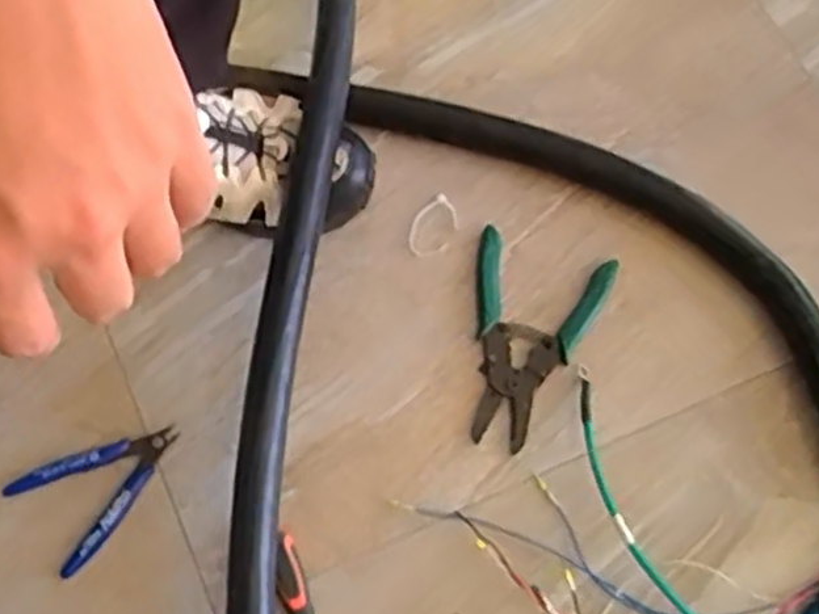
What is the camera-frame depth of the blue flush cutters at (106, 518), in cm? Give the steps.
Opposite edges: (172, 427), (61, 577)
Physical span parallel to the image plane ≈ 13.1 cm
Span in pixels = √((172 - 61)² + (577 - 427)²) = 187 px
Focal length ≈ 920 px
Depth = focal length × physical span / span in pixels = 920 × 13.1 / 187 = 64.4 cm
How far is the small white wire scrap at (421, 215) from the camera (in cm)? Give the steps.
Opposite edges: (437, 193), (437, 253)
Physical span parallel to the image plane ≈ 4.7 cm
Span in pixels = 253 - 193 = 60 px
Depth = focal length × physical span / span in pixels = 920 × 4.7 / 60 = 72.1 cm
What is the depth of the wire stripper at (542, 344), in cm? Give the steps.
Opposite edges: (489, 224), (513, 454)
Physical span parallel to the image plane ≈ 16.8 cm
Span in pixels = √((513 - 489)² + (454 - 224)²) = 231 px
Depth = focal length × physical span / span in pixels = 920 × 16.8 / 231 = 66.9 cm
